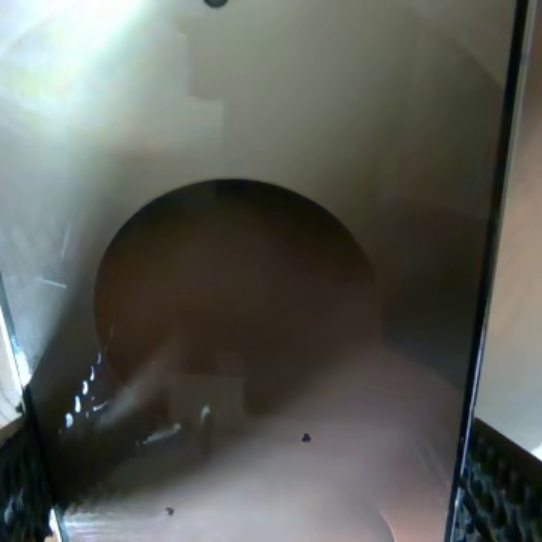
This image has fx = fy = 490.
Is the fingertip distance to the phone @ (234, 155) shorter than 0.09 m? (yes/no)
Yes.

